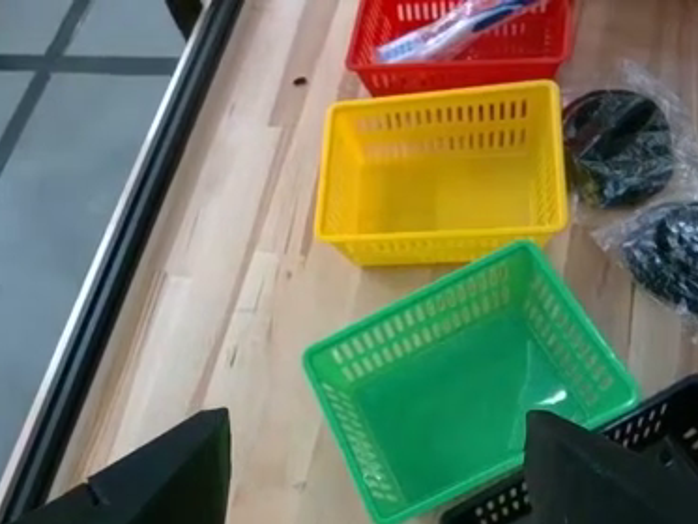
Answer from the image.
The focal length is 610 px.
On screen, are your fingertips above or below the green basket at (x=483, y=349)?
The fingertips appear below the green basket at (x=483, y=349) in the image.

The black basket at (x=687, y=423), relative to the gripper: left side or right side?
To bring the tool in line with the black basket at (x=687, y=423), nudge it right.

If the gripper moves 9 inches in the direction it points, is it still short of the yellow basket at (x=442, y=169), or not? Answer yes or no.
yes

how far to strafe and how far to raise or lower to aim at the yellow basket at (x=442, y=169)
Lining the jaws up with the yellow basket at (x=442, y=169) requires a translation of 3.0 inches to the right and 0.9 inches up.

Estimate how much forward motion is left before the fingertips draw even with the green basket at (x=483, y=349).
Moving straight along its axis, the tool tip reaches the level of the green basket at (x=483, y=349) after 10.5 inches.

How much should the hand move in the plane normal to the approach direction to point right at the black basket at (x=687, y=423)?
The alignment correction needed for the black basket at (x=687, y=423) in the tool frame is 7.2 inches to the right and 3.7 inches down.

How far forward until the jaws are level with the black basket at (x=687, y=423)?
The remaining forward travel before the fingers are even with the black basket at (x=687, y=423) is 7.6 inches.

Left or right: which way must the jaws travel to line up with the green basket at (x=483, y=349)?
To line up with the green basket at (x=483, y=349), the gripper must shift right.

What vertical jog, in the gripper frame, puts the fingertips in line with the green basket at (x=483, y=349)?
The up/down offset of the green basket at (x=483, y=349) from the tool axis, in the gripper's own frame, is 3.2 inches down.

